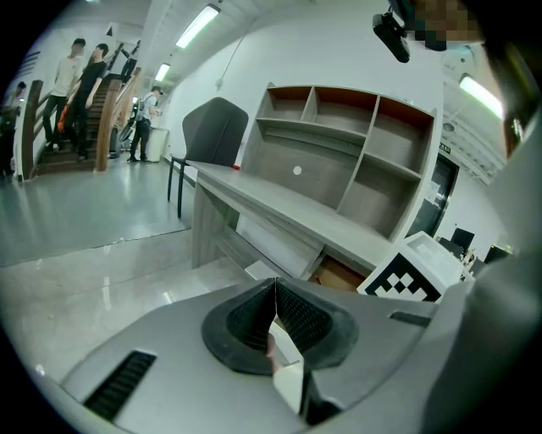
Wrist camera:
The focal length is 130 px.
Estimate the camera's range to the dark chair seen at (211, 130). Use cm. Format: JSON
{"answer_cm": 60.3}
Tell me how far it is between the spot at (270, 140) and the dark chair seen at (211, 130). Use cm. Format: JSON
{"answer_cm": 36.3}
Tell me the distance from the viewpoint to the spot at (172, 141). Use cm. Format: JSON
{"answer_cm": 198.6}
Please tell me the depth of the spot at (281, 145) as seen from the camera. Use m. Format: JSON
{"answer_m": 0.715}
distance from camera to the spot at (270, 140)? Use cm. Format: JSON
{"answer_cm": 74.9}
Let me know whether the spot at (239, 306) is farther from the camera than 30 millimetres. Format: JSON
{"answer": true}
